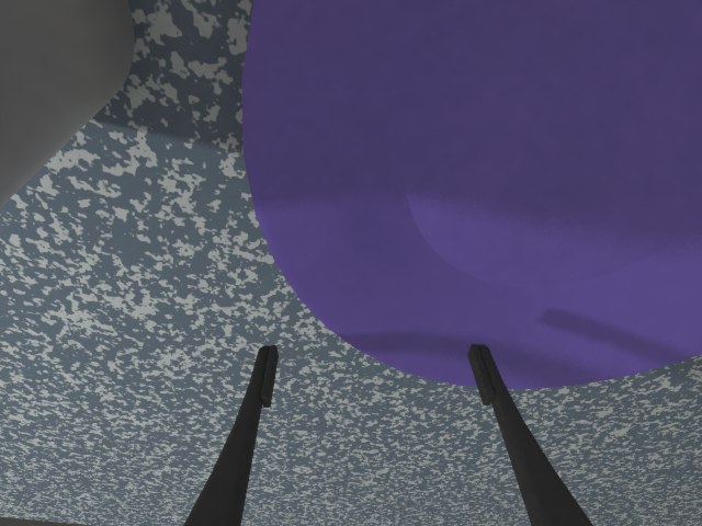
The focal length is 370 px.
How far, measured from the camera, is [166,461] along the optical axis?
0.25 meters

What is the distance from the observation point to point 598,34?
0.09 m

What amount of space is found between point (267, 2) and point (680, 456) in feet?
1.16

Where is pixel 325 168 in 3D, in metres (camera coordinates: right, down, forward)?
(-0.007, -0.025, 0.097)

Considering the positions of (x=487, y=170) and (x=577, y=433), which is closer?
(x=487, y=170)

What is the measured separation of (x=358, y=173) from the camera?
4.06 inches

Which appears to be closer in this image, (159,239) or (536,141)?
(536,141)

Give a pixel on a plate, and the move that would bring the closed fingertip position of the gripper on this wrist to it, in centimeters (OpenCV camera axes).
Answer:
(485, 179), offset (3.3, -5.4, -1.0)

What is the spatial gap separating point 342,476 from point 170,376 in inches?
6.15

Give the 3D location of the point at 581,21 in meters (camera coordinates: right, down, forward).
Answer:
(0.053, -0.056, 0.085)

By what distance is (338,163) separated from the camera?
98mm

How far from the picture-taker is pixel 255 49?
7.2cm

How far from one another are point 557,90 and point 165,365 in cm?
19.1

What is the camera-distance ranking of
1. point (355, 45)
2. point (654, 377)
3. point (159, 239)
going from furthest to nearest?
point (654, 377) → point (159, 239) → point (355, 45)

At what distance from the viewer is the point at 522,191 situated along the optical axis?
0.373 feet

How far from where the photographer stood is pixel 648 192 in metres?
0.11

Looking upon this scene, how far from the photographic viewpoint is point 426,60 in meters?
0.09

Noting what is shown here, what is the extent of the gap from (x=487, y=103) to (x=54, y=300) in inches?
6.85
